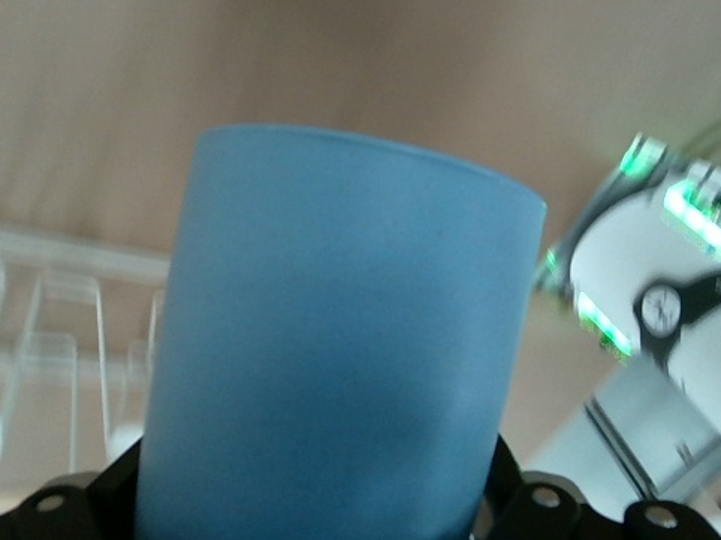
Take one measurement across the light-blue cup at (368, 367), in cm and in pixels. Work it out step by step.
Real span ≈ 6.7 cm
Edge pixels: (162, 329), (506, 393)
Span in the image = √((506 - 162)² + (393 - 329)²) = 350 px
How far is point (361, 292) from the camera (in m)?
0.093
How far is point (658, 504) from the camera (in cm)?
10.5
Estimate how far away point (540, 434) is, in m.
0.847
